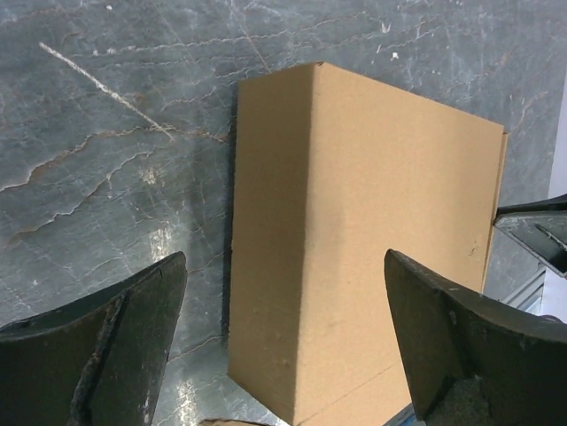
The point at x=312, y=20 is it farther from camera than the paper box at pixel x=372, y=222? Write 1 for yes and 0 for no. 1
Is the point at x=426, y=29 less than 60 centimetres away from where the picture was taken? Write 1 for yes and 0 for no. 1
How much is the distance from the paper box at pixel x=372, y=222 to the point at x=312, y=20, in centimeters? approximately 14.5 centimetres
